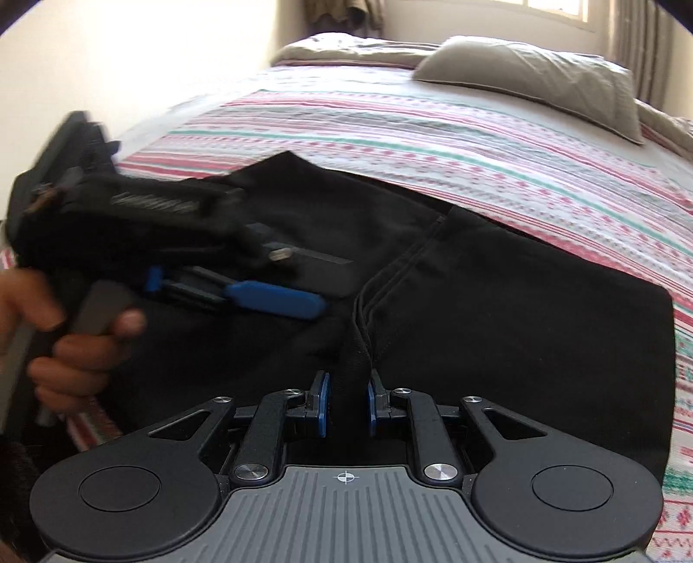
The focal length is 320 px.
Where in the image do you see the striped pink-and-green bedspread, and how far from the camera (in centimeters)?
(433,130), 42.6 centimeters

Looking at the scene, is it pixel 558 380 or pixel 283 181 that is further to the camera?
pixel 283 181

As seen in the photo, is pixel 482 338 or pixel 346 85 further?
pixel 346 85

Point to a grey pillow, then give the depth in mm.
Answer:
(533, 82), 577 mm

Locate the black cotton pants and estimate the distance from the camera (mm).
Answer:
(498,303), 175 mm

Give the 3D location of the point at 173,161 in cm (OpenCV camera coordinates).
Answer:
(-29.2, -22.7, 43.7)

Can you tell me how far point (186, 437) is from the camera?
7.2cm

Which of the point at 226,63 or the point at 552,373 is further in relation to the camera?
the point at 226,63

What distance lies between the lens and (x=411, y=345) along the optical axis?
164 mm

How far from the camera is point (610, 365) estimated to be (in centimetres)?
14.0

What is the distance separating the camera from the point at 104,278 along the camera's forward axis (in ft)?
0.429

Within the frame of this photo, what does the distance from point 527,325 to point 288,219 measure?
0.600 ft

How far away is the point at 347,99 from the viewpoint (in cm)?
57.7

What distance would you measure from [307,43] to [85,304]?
1.448m

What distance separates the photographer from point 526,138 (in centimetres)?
41.8

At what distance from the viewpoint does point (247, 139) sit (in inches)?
17.85

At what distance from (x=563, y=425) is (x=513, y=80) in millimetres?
843

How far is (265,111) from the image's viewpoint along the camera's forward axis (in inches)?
22.18

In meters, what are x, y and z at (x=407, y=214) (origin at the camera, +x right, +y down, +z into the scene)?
(0.044, -0.066, 0.242)

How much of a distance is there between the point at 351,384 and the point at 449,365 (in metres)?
0.051
